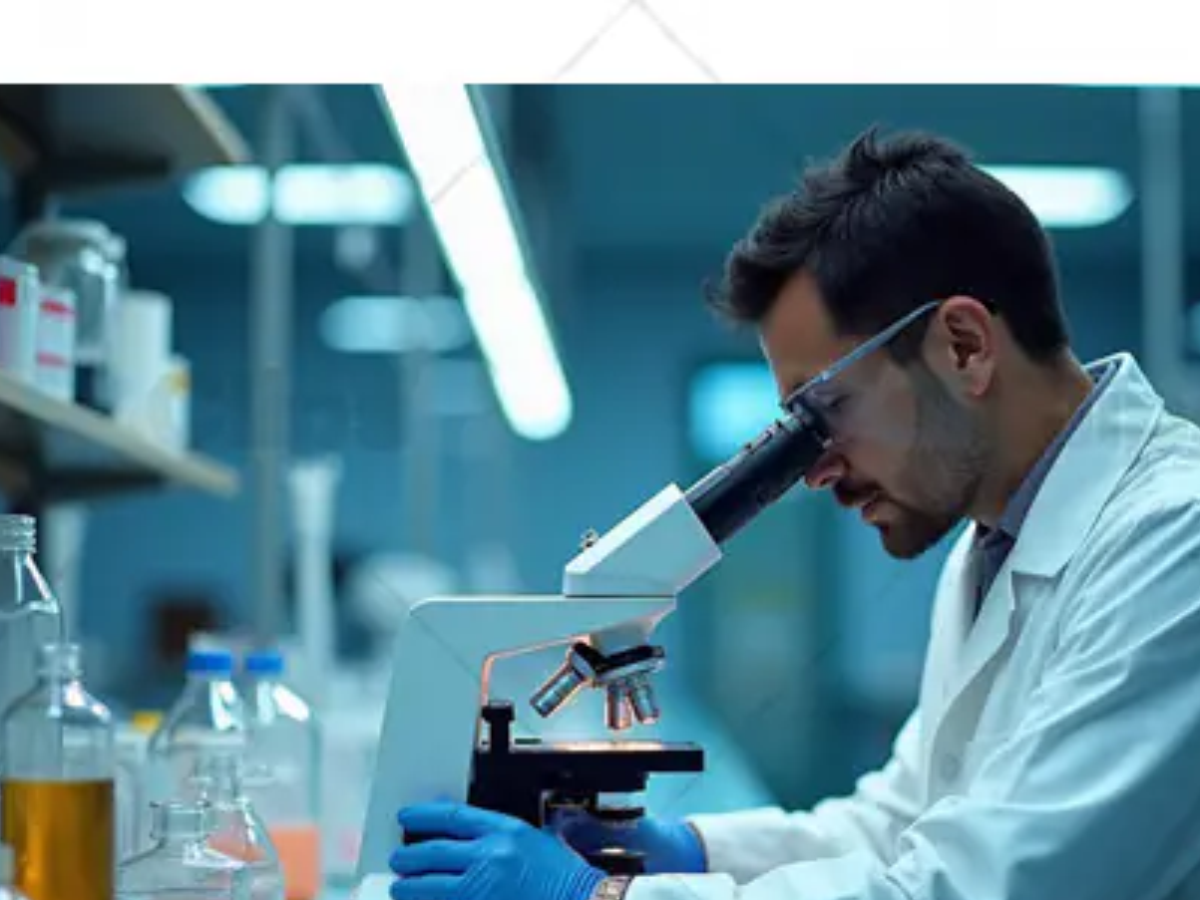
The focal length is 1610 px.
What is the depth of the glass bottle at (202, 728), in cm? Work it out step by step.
Edges: (191, 644), (182, 796)
Actual size ≈ 16.2 cm
Apparent size = √((191 − 182)² + (796 − 644)²) = 152 px
Depth = focal length × actual size / apparent size = 1610 × 16.2 / 152 = 171.6 cm
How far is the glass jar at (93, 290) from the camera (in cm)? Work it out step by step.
Edges: (27, 225), (110, 408)
Actual size ≈ 26.8 cm
Apparent size = √((110 − 27)² + (408 − 225)²) = 201 px
Depth = focal length × actual size / apparent size = 1610 × 26.8 / 201 = 214.7 cm
